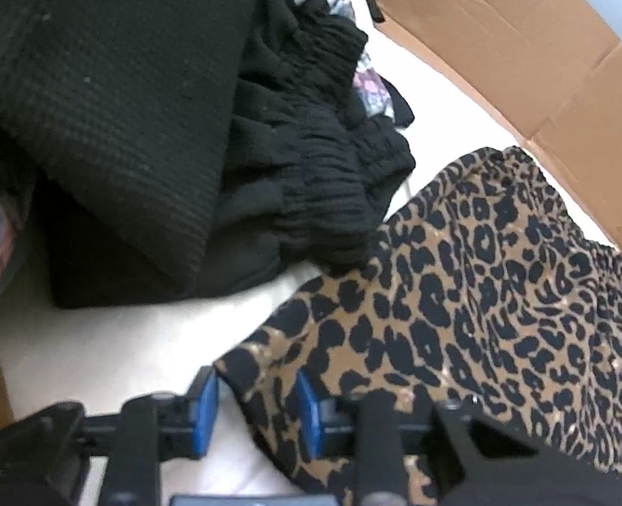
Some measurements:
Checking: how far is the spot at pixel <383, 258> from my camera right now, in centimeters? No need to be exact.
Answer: 23 centimeters.
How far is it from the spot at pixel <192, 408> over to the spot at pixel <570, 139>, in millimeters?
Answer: 617 millimeters.
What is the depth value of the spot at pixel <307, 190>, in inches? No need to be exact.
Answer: 7 inches.
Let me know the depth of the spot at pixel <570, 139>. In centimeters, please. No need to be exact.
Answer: 52 centimeters.
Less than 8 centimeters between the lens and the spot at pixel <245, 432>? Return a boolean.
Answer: False
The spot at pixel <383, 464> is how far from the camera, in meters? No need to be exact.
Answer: 0.07 meters.
